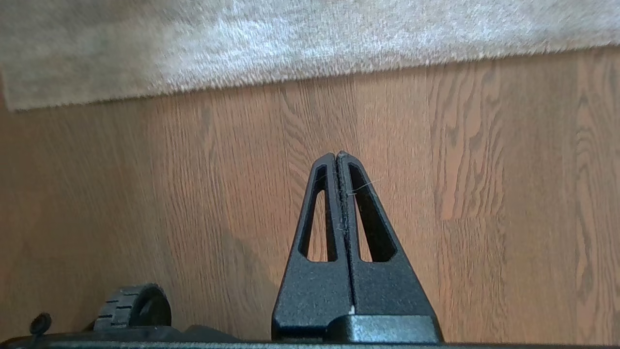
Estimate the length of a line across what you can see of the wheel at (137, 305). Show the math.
True size ~ 10.7 cm
Edges: (101, 308), (169, 303)
Size in the image = sqrt((169 - 101)**2 + (308 - 303)**2) = 68 px
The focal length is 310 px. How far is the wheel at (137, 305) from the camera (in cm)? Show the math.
Depth = focal length * true size / size in the image = 310 * 10.7 / 68 = 48.8 cm
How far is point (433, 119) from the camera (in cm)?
53.2
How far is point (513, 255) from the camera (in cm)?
55.8
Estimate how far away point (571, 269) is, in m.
0.562
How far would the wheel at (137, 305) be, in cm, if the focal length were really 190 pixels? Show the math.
Depth = focal length * true size / size in the image = 190 * 10.7 / 68 = 29.9 cm
